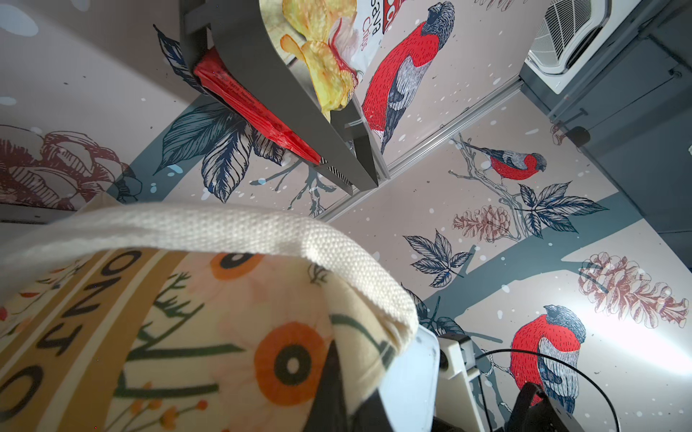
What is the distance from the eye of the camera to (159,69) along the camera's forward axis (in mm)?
292

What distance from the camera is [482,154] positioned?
0.842 m

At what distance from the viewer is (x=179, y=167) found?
0.430 m

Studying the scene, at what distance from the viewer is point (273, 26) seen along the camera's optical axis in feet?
0.593

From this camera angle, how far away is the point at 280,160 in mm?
570

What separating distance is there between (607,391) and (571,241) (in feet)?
1.276

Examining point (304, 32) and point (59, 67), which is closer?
point (304, 32)

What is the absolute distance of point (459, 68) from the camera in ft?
2.064

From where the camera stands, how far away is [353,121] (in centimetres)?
47.8

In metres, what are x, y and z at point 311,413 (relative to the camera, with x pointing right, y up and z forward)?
(-0.008, -0.046, 0.059)

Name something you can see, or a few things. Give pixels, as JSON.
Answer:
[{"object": "loop handle", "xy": [225, 228]}]

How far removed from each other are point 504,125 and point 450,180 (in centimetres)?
24.5

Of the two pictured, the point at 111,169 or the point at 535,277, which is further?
the point at 535,277

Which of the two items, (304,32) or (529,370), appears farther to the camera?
(529,370)

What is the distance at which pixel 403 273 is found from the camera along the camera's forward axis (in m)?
0.875

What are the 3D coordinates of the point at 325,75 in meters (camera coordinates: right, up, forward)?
(-0.018, 0.118, 0.226)

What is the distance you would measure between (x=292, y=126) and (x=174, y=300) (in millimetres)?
169

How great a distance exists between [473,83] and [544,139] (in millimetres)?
300
